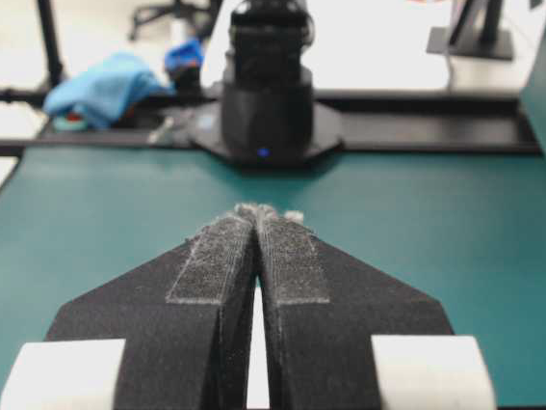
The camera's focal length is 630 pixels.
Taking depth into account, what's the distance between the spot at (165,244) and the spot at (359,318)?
55.6 cm.
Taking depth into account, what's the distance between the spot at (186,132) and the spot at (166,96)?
10.4 cm.
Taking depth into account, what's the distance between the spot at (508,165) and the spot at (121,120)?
51.5 cm.
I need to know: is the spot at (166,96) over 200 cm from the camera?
No.
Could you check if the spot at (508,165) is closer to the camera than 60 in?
Yes.
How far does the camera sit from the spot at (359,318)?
8.4 cm.
